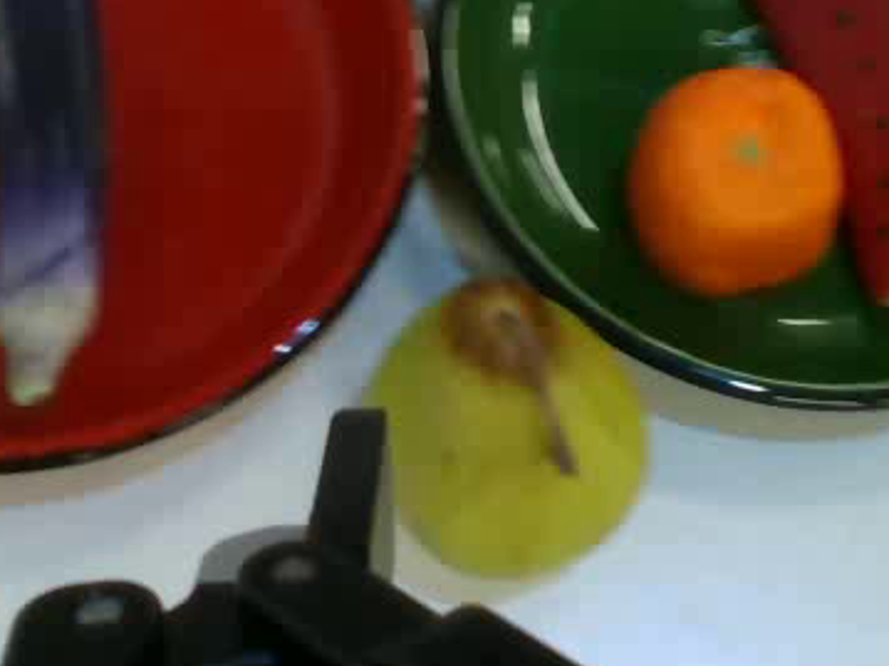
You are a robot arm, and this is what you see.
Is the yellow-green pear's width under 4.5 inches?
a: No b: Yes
b: Yes
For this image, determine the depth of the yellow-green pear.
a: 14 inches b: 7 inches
a: 14 inches
